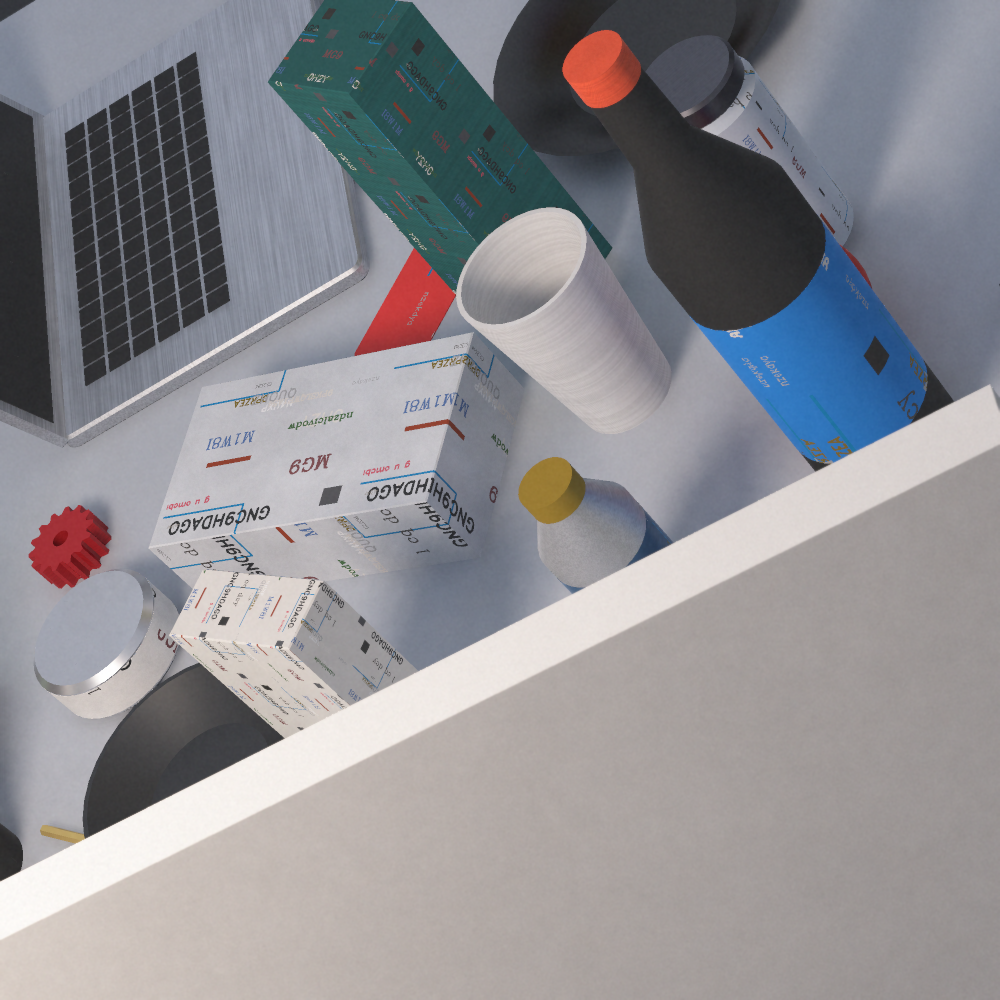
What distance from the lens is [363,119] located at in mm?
1586

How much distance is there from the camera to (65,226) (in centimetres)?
202.2

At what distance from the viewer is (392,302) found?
1.803 meters

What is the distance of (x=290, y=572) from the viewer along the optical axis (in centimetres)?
169.1

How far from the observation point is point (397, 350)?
5.522ft

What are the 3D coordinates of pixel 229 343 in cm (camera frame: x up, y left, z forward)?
(9.6, 16.5, 185.0)

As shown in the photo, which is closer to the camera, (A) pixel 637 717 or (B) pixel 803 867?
(A) pixel 637 717

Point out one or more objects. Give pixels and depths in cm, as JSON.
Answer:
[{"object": "laptop", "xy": [163, 224], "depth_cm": 195.9}, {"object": "card", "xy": [409, 308], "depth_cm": 179.1}]

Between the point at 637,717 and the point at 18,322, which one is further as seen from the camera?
the point at 18,322

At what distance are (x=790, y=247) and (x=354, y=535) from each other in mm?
364

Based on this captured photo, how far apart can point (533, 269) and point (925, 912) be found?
78.7 cm

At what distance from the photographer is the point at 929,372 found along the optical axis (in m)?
1.481

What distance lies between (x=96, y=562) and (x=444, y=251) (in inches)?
11.76

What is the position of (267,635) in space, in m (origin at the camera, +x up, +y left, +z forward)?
(-0.065, 0.111, 1.443)

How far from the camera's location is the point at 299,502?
165.3 centimetres

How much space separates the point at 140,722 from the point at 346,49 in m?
0.389

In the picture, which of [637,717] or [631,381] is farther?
[631,381]

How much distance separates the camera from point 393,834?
82.3 cm
